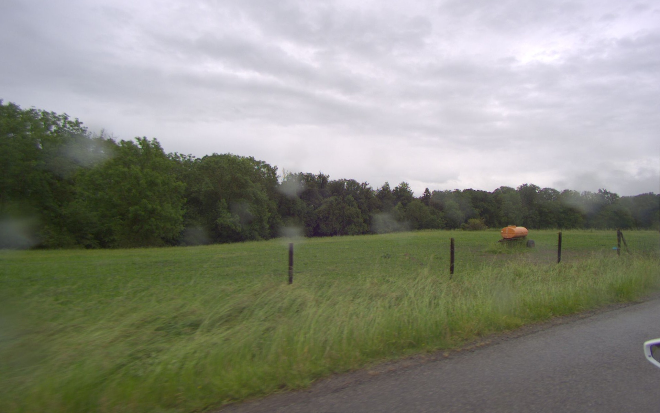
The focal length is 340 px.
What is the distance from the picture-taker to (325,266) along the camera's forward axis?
1320 cm

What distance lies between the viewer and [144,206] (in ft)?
117

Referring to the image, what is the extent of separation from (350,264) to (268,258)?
13.5 ft

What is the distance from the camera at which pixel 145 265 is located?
45.5 ft

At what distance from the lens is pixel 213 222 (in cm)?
6892

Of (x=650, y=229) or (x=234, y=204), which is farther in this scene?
(x=234, y=204)

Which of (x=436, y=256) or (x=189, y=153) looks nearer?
(x=436, y=256)

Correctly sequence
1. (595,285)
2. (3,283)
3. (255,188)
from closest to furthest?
(595,285), (3,283), (255,188)

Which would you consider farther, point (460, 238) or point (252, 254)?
point (460, 238)

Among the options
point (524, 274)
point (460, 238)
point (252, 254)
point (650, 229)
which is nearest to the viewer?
point (524, 274)

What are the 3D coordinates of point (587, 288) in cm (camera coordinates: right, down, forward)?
(530, 158, 703)

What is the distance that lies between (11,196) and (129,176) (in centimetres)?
1892

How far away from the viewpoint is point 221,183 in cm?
7275

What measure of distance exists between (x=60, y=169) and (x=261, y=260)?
47.0 metres

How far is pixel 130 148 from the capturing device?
37.2m

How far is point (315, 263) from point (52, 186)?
49.3 metres

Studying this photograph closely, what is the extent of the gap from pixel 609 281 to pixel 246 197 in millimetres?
66710

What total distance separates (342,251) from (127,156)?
2971 centimetres

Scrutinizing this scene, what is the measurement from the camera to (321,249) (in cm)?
1957

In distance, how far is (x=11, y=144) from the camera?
37770 mm

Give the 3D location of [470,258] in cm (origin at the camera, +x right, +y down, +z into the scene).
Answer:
(627, 218, 1538)

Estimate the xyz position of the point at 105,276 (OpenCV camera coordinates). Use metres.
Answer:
(-7.31, 2.07, 10.89)

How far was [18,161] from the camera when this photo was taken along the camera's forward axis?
37966 millimetres
